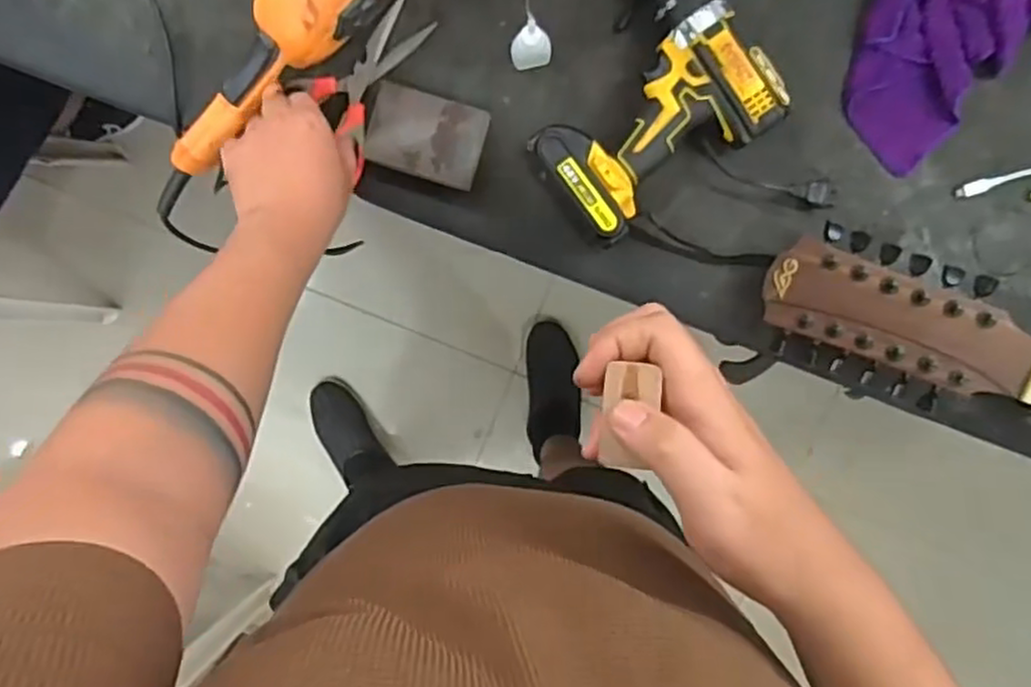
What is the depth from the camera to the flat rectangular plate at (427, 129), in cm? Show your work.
Edge pixels: (368, 119), (481, 155)
Physical span across the line of sight ≈ 10.8 cm
Span in the image = √((481 - 368)² + (155 - 119)²) = 119 px
Focal length ≈ 720 px
Depth = focal length · physical span / span in the image = 720 · 10.8 / 119 = 65.3 cm
